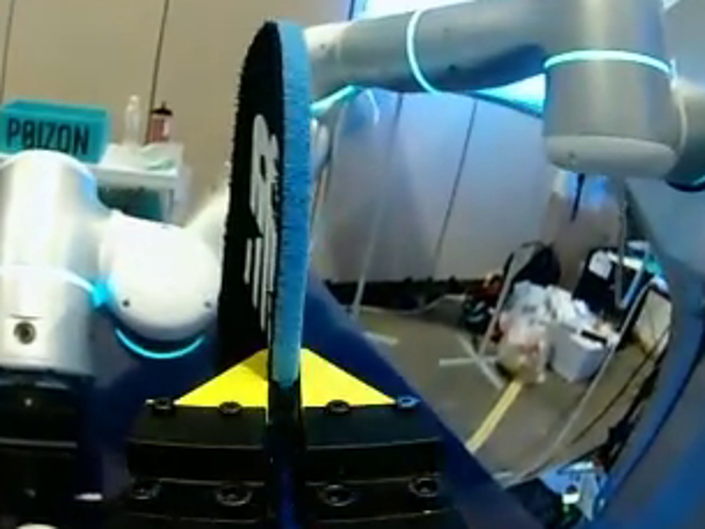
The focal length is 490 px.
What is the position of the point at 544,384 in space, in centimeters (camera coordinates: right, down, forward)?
(92.4, 60.6, 219.4)

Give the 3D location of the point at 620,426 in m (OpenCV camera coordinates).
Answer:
(0.745, 0.480, 1.165)

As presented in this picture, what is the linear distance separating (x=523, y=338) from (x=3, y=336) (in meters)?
2.284

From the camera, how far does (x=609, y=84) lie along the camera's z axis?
1.116 ft

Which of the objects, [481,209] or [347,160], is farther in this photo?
[481,209]

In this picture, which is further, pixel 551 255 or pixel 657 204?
pixel 551 255

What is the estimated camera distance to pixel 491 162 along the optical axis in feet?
8.702

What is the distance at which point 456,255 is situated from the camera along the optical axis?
2.860 meters

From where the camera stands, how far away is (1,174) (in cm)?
32.4

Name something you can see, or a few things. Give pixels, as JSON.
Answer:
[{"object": "insole", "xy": [271, 179]}]

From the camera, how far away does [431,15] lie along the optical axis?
45.9 centimetres

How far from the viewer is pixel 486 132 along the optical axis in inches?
100.49

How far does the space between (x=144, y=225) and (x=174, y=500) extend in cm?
35.3

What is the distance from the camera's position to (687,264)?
535 mm

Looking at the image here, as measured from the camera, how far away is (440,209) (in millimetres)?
2666

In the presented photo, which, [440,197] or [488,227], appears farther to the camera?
[488,227]

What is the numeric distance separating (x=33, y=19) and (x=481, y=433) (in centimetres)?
254.1

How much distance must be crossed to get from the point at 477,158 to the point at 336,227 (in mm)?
885
